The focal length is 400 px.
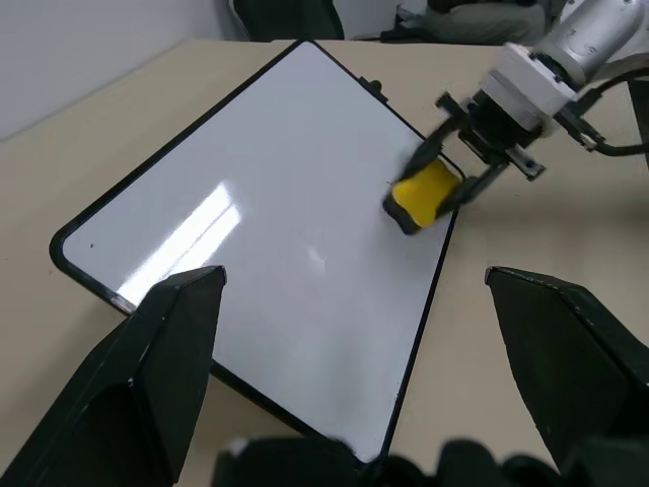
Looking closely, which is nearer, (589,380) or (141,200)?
(589,380)

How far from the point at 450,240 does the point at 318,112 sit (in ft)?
0.517

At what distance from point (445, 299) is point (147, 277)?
0.707ft

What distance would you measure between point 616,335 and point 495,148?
9.93 inches

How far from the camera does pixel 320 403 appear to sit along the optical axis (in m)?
0.215

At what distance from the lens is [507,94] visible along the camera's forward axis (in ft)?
0.844

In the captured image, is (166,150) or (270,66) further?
(270,66)

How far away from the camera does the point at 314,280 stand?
242 millimetres

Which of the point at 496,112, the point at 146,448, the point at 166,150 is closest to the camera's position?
the point at 146,448

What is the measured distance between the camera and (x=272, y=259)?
230 millimetres

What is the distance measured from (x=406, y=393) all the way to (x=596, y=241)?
20.9 cm

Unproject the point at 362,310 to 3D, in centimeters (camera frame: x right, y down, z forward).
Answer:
(2.5, 4.1, 25.4)

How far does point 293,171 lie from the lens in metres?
0.265

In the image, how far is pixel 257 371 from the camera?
201 millimetres

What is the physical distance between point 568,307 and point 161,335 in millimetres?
71

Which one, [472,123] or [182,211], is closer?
[182,211]

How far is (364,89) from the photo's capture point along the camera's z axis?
339 mm

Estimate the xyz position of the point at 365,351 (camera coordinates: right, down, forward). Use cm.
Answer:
(2.6, 6.5, 24.4)

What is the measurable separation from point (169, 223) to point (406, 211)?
17.6 cm

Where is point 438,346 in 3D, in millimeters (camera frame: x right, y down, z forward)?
(81, 71, 278)

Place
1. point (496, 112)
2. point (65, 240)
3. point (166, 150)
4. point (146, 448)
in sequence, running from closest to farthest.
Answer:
point (146, 448) < point (65, 240) < point (166, 150) < point (496, 112)

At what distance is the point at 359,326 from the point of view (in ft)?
0.815

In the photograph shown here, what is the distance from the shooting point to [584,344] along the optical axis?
2.61 inches
